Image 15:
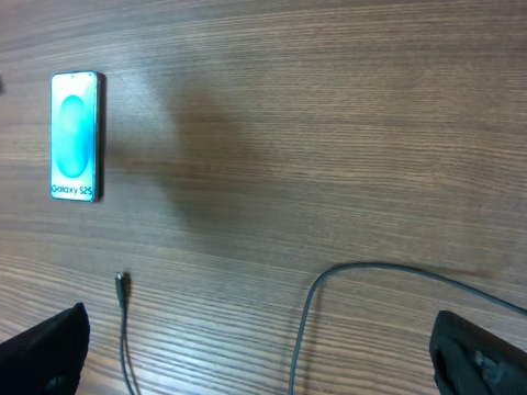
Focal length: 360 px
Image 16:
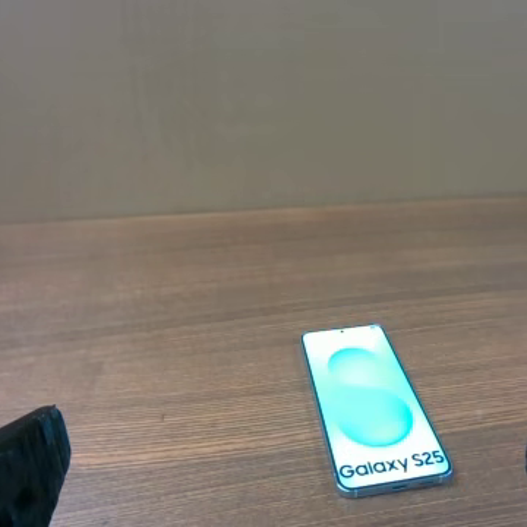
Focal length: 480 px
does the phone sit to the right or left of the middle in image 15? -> left
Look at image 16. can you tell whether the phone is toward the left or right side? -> right
